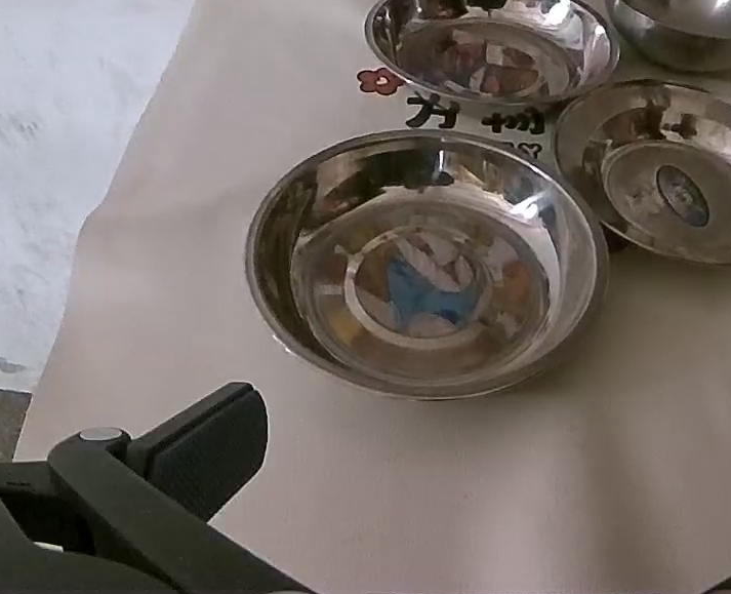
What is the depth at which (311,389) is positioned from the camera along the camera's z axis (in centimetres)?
34.9

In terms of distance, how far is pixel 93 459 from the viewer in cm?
9.4

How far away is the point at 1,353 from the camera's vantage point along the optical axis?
1.051 m

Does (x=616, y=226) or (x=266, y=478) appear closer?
(x=266, y=478)

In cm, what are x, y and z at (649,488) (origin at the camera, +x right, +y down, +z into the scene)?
(11.8, 8.5, 30.6)

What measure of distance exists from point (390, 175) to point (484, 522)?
0.197 metres

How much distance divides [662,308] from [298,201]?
196 mm

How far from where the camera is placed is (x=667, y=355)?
1.153ft

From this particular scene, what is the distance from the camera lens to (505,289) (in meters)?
0.376

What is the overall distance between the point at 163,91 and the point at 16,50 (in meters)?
0.272

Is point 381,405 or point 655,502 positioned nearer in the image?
point 655,502

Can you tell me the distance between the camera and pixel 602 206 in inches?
16.02

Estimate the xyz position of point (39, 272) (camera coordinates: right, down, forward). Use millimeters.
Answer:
(-412, -20, 903)

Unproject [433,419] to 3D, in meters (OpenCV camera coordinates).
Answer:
(0.029, 0.054, 0.336)

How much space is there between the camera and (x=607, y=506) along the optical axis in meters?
0.303

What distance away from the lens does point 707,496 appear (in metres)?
0.301

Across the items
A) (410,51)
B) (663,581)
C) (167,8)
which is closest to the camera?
(663,581)

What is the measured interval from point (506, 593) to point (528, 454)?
0.212ft

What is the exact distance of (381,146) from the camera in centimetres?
41.3

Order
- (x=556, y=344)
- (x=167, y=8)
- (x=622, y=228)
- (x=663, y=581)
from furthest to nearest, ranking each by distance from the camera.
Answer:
(x=167, y=8) > (x=622, y=228) > (x=556, y=344) > (x=663, y=581)

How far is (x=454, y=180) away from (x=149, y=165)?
0.188 m

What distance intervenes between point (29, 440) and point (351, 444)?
0.502 ft

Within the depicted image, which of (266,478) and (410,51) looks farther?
(410,51)
